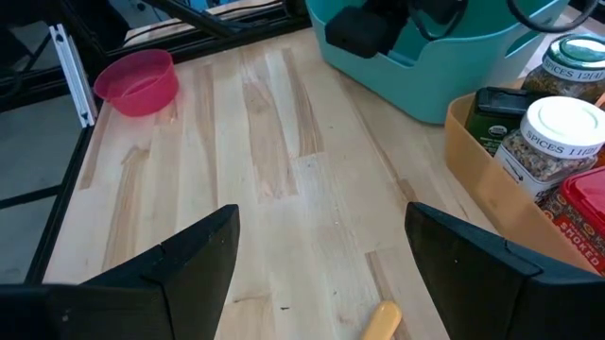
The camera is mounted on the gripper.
how much do we shift the wrist sideways to center the fingers on the white lid seen at x=563, y=121
A rough figure will do.
right: 15 centimeters
In the wrist image, what vertical offset does the green-lidded jar seen at x=568, y=76 have from the end effector's pointing axis? A rough figure will do.
up: 4 centimeters
how far away is the green-lidded jar seen at x=568, y=76 from the camera in this shot
A rough figure will do.
23 centimeters
In the direction the gripper is pointing, how far off is the red-lidded container seen at x=574, y=207? A rough figure will do.
7 centimeters
How far do the fingertips need to slide left or right to match up with the green-lidded jar seen at x=568, y=76? A rough figure will do.
right: 19 centimeters
right of the claw: the red-lidded container seen at x=574, y=207?
yes
